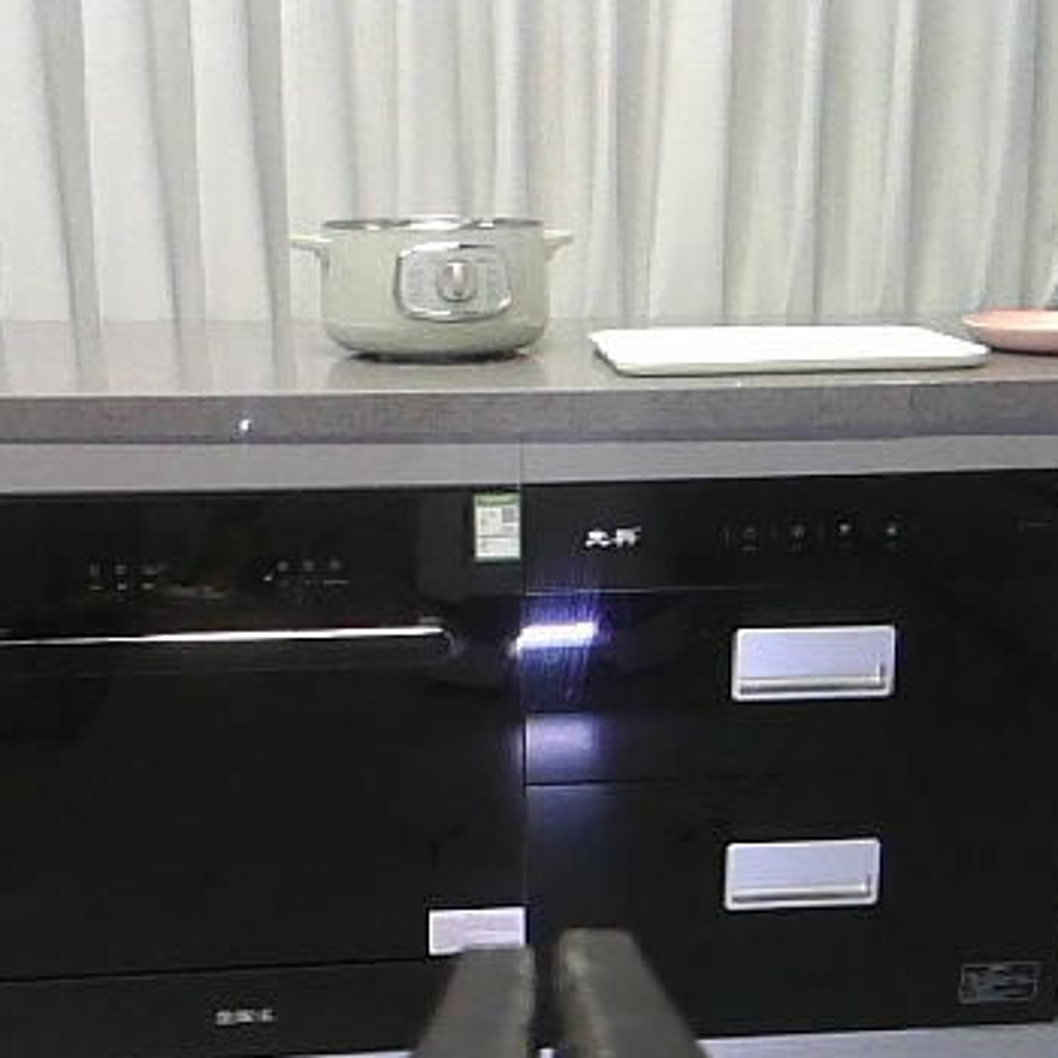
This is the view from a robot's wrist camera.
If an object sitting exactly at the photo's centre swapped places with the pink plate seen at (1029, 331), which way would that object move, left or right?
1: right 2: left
1
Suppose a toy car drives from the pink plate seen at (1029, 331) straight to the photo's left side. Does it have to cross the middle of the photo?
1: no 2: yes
2
